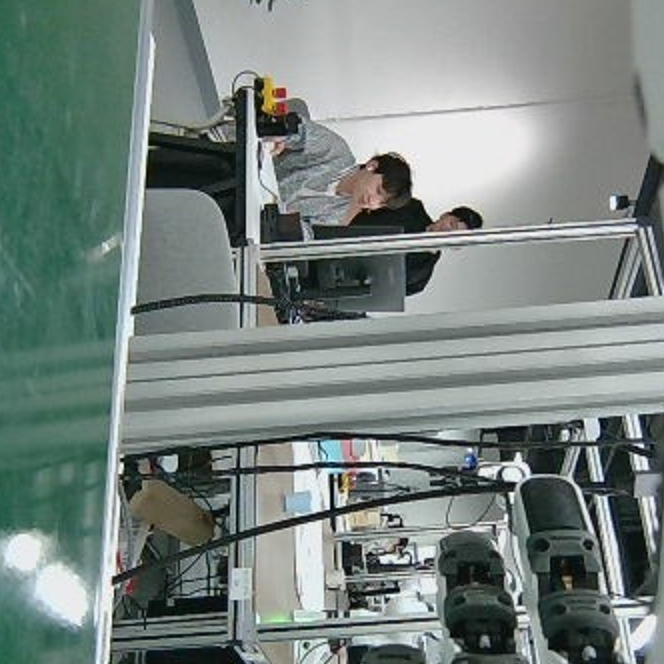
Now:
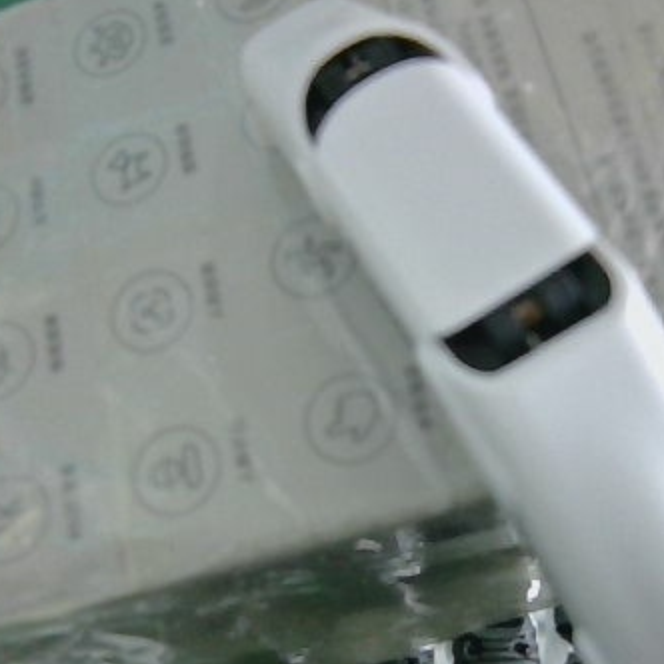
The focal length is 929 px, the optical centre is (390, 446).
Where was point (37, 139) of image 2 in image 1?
out of view
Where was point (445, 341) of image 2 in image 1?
moved
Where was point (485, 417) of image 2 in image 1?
moved
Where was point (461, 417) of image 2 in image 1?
moved
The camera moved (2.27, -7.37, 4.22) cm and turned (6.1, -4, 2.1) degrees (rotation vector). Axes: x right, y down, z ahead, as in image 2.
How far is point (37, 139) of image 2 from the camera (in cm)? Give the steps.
Match in image 1: out of view, so can't triangulate
Estimated depth ≈ 12.0 cm
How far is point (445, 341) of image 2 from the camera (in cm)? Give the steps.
Match in image 1: it moved, so can't triangulate
Estimated depth ≈ 8.3 cm
